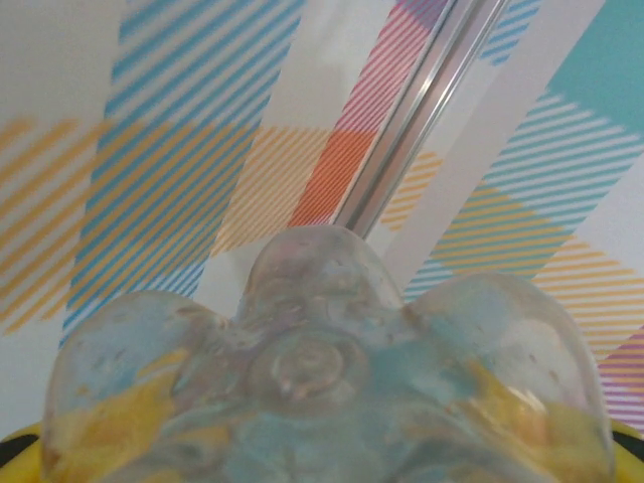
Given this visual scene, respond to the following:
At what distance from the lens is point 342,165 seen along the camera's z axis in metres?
0.325

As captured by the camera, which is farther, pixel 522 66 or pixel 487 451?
pixel 522 66

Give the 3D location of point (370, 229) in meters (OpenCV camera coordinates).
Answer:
(0.057, -0.014, 0.415)

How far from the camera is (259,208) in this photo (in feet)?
0.818

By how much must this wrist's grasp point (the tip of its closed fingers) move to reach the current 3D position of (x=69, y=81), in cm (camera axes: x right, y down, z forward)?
(-7.3, -8.2, 2.1)

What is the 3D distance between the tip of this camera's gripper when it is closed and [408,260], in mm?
331

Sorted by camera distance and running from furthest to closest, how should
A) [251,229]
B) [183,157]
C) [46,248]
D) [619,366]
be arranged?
[619,366]
[251,229]
[183,157]
[46,248]

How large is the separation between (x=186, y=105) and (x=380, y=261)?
0.278 m

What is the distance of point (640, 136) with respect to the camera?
11.71 inches

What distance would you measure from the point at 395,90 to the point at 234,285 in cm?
20.2

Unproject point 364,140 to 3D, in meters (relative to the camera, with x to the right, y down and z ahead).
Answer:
(0.041, -0.087, 0.334)

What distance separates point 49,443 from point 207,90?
0.135 meters

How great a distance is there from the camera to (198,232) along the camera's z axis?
0.209m

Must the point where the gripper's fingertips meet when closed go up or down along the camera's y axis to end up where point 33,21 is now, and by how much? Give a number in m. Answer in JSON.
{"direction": "up", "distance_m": 0.091}

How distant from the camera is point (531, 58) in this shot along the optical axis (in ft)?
1.039

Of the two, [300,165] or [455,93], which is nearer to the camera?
[300,165]

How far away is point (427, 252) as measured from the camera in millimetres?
398

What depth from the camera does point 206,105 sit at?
0.164 m

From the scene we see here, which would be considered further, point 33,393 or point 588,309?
point 588,309

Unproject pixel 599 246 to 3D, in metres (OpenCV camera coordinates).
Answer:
(0.236, 0.003, 0.326)

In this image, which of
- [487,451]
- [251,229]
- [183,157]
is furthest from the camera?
[251,229]

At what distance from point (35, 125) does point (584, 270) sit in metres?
0.387

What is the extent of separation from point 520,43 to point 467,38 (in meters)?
0.043

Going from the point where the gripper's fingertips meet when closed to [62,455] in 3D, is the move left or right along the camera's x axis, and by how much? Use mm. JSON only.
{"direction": "left", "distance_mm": 38}

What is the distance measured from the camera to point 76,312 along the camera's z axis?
16.9 cm

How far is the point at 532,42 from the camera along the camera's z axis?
313 mm
